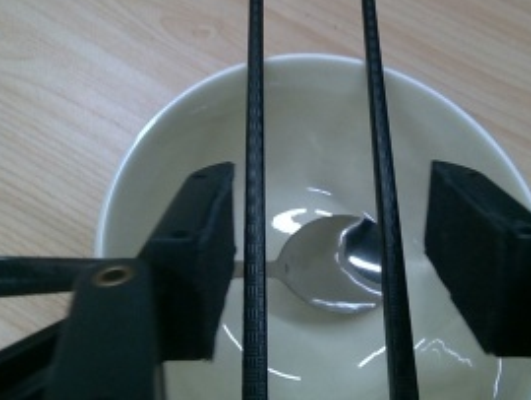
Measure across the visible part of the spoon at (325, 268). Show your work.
Physical size ≈ 3.2 cm
Edges: (325, 215), (325, 308)
Apparent size = 308 - 215 = 93 px
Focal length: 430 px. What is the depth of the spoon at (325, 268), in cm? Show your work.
Depth = focal length × physical size / apparent size = 430 × 3.2 / 93 = 14.8 cm
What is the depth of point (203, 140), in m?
0.14
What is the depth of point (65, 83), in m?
0.20
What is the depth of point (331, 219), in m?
0.16
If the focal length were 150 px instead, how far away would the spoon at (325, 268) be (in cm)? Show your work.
Depth = focal length × physical size / apparent size = 150 × 3.2 / 93 = 5.2 cm
